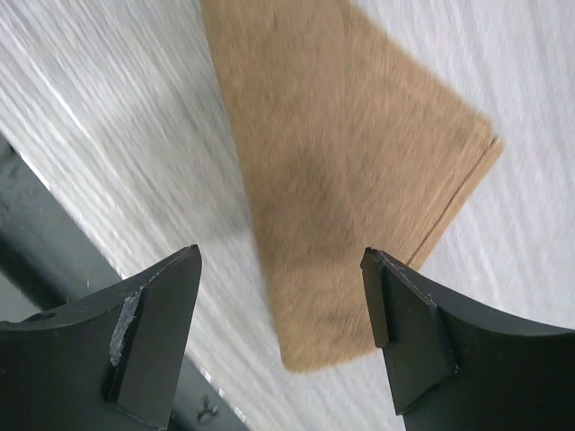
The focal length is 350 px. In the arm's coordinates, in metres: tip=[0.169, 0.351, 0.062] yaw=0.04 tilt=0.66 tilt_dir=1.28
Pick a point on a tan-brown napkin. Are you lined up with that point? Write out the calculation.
Tan-brown napkin: pixel (362, 153)
Spot straight below the gripper: (263, 227)
Gap right in the picture: about 0.057 m
Gap up in the picture: about 0.039 m
Picture right, in the arm's axes = (cos(yaw), sin(yaw)) = (cos(0.04), sin(0.04)) = (0.999, 0.040)
Picture up, in the arm's axes = (-sin(yaw), cos(yaw)) = (-0.040, 0.999)
Move = gap right * picture right + gap up * picture up = 0.057 * (0.999, 0.040) + 0.039 * (-0.040, 0.999) = (0.055, 0.041) m
Goal = tip + move = (0.169, 0.351) + (0.055, 0.041) = (0.224, 0.392) m
Length of the move = sqrt(0.055^2 + 0.041^2) = 0.069 m
Lined up (within 0.02 m)? 0.069 >= 0.02, so no
